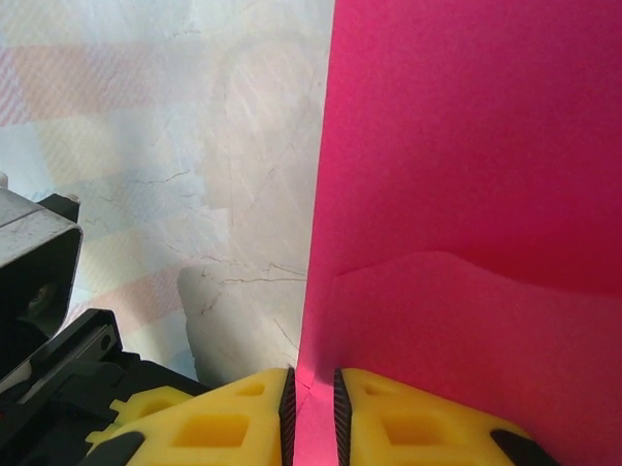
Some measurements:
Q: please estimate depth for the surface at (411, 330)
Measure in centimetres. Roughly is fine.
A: 7 centimetres
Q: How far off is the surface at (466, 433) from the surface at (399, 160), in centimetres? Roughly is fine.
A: 4 centimetres
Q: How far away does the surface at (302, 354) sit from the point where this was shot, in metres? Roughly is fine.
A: 0.10 metres
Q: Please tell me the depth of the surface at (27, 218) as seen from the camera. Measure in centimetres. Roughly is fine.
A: 10 centimetres
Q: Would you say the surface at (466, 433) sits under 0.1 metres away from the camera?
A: Yes
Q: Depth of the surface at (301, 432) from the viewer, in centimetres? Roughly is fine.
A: 11 centimetres
